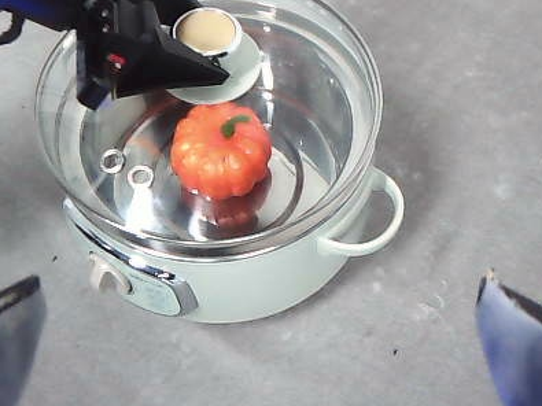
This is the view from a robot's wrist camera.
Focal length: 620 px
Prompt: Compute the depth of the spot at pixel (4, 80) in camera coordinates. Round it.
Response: Roughly 65 centimeters.

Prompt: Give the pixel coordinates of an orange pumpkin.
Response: (220, 155)

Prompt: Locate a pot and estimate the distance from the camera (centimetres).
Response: (225, 291), 43 centimeters

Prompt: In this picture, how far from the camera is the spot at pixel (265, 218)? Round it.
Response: Maybe 53 centimeters.

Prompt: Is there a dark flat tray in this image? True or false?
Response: False.

